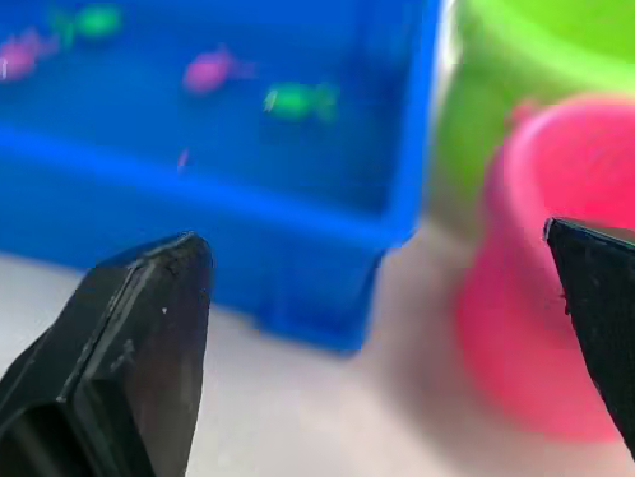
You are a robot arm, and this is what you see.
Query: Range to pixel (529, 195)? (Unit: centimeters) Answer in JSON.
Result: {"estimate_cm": 13.8}
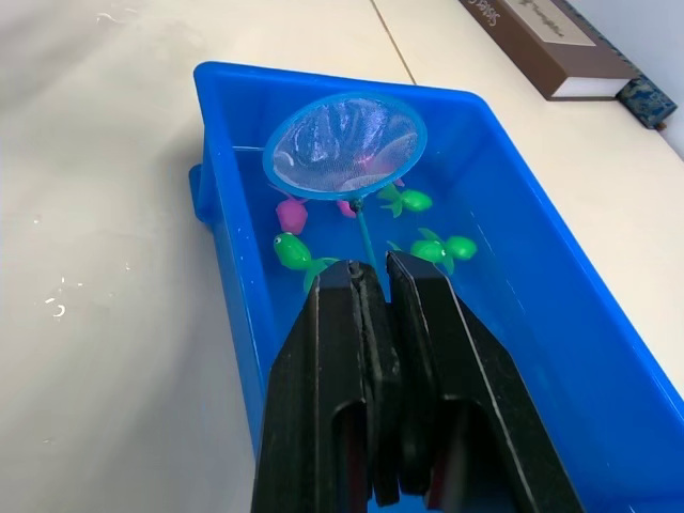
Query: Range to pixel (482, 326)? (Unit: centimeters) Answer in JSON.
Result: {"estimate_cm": 6.8}
